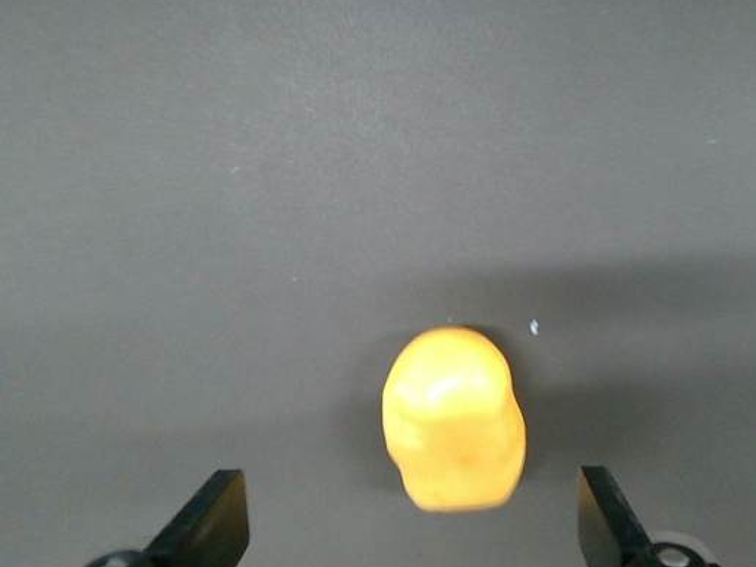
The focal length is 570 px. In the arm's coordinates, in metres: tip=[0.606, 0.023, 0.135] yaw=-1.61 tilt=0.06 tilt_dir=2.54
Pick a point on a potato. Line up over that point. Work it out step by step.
Potato: at (451, 419)
Spot straight below the gripper: (428, 431)
Error right in the image: about 0.010 m
Error up in the image: about 0.004 m
Image right, in the arm's axes = (cos(yaw), sin(yaw)) = (cos(-1.61), sin(-1.61)) = (-0.039, -0.999)
Image up, in the arm's axes = (-sin(yaw), cos(yaw)) = (0.999, -0.039)
Move = error right * image right + error up * image up = 0.010 * (-0.039, -0.999) + 0.004 * (0.999, -0.039) = (0.004, -0.010) m
Goal = tip + move = (0.606, 0.023) + (0.004, -0.010) = (0.610, 0.013) m
Distance to move = sqrt(0.004^2 + (-0.010)^2) = 0.011 m
Lined up already (within 0.02 m)? 0.011 < 0.02, so yes
